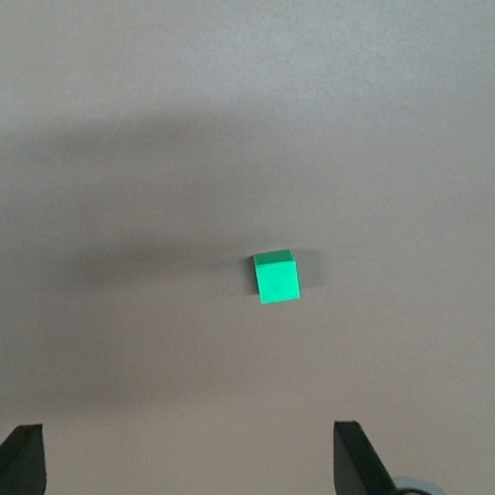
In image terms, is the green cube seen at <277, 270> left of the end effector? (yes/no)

no

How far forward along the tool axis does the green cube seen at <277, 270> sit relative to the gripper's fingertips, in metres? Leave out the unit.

0.268

